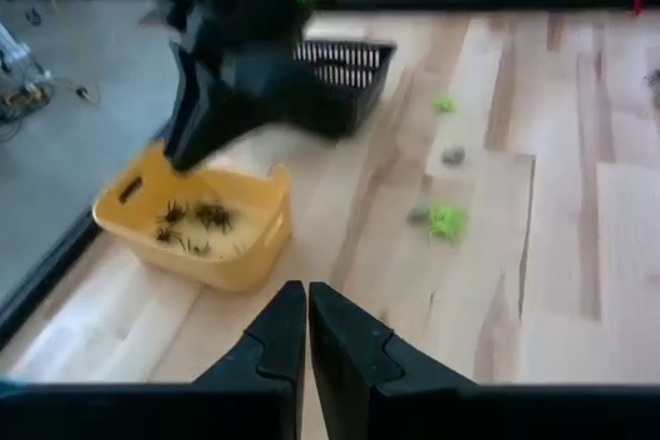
Query: The green spider at pixel (448, 216) is how far from the camera? No need to be exact.
Result: 324 millimeters
Query: Could you tell me whether the green spider at pixel (448, 216) would fit into a gap 50 millimeters wide?
Result: yes
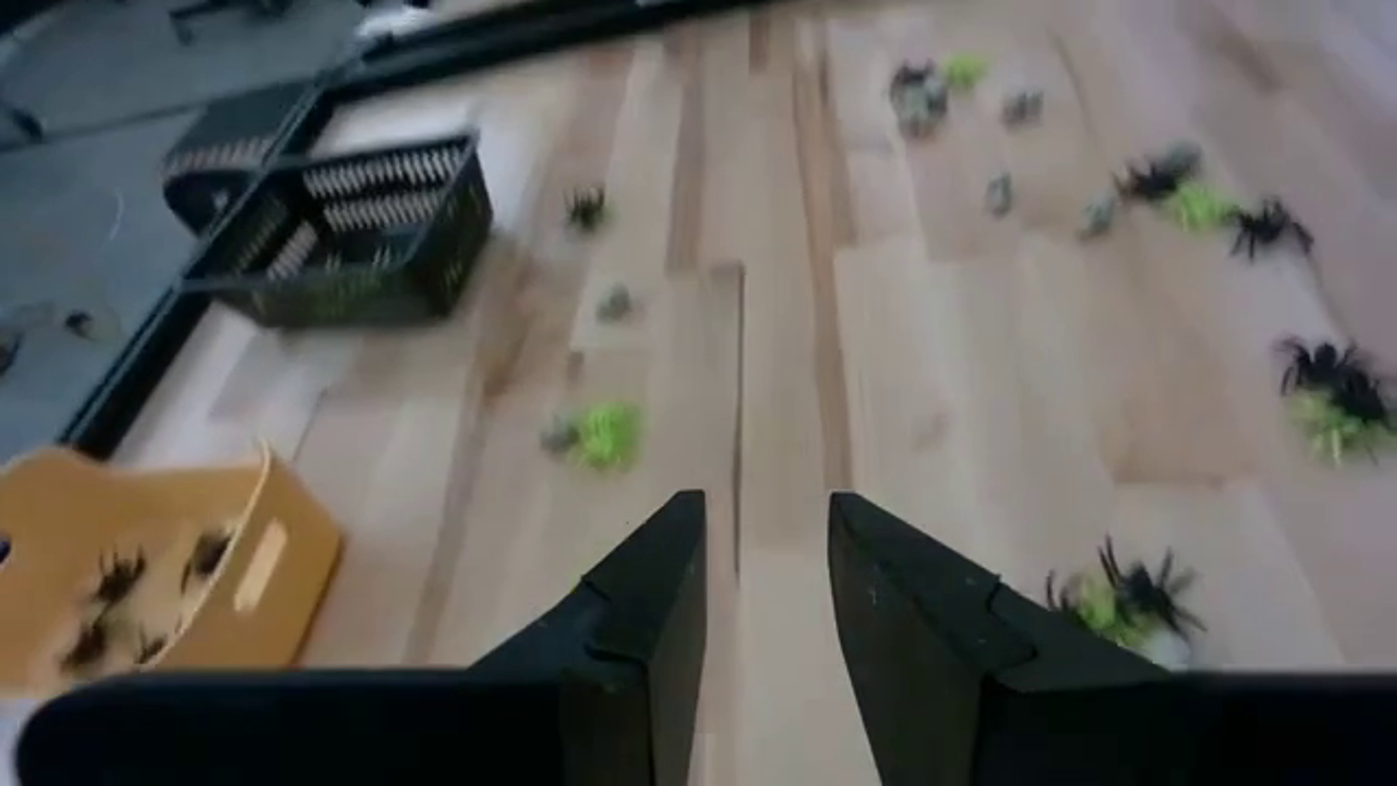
Query: The black spider at pixel (1262, 228) is how far from the camera? No need to be exact.
Result: 286 millimeters
Query: Could you tell me whether the black basket at pixel (345, 243) would fit into a gap 100 millimeters wide?
Result: no
